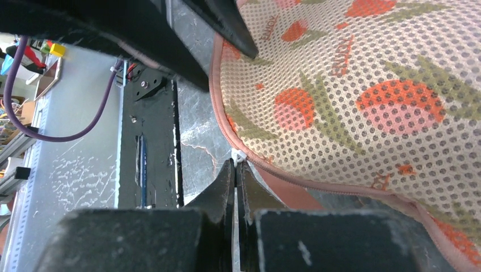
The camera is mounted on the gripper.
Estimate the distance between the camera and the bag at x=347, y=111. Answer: ~10.8 centimetres.
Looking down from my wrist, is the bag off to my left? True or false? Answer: False.
